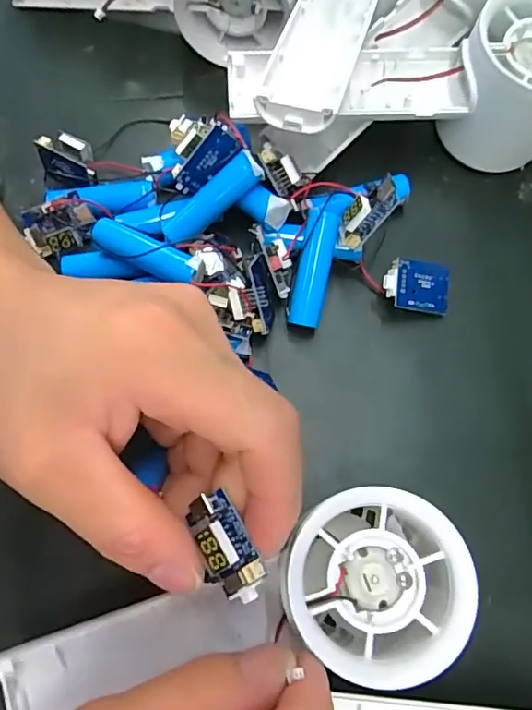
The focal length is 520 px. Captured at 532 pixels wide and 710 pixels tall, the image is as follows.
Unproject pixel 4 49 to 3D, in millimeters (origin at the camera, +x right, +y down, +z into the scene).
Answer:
(-148, -172, 297)

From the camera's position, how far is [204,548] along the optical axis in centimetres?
14.6

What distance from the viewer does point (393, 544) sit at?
0.555 feet

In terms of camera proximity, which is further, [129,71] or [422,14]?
[129,71]

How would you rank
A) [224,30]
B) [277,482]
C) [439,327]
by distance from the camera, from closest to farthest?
1. [277,482]
2. [439,327]
3. [224,30]

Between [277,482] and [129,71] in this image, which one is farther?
[129,71]

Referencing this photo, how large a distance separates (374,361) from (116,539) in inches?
5.66

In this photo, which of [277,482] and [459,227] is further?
[459,227]

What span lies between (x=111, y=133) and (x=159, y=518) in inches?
8.25

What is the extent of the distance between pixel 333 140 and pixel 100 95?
128 millimetres

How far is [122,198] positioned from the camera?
0.798 feet

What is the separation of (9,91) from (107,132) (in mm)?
67

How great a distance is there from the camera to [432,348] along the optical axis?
0.24 metres

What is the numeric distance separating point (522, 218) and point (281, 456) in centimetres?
19.9

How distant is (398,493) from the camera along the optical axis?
165 millimetres

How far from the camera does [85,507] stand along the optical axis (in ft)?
0.44

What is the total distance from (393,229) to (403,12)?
101 mm

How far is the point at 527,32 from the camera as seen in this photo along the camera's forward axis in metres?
0.23

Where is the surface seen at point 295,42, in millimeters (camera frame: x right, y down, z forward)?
(13, -138, 236)

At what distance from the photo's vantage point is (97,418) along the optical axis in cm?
13.4

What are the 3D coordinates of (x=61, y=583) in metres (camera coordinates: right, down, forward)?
(-0.084, 0.094, 0.210)

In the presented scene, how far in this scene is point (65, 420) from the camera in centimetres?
13.2

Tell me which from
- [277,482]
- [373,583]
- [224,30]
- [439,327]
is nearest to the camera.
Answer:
[277,482]
